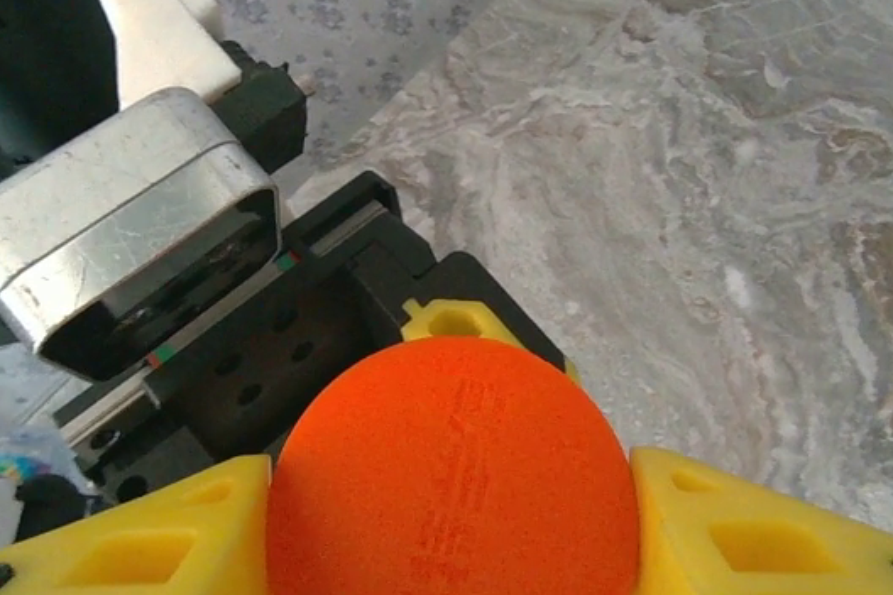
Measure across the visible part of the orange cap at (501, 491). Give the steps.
True size ≈ 4.5 cm
Edges: (271, 491), (633, 491)
Apparent size = 633 − 271 = 362 px
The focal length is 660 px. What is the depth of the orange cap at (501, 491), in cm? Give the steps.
Depth = focal length × true size ÷ apparent size = 660 × 4.5 ÷ 362 = 8.2 cm
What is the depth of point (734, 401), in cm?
40.0
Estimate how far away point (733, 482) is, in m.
0.080
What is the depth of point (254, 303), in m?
0.154
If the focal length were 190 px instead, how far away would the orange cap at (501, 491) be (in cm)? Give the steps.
Depth = focal length × true size ÷ apparent size = 190 × 4.5 ÷ 362 = 2.4 cm
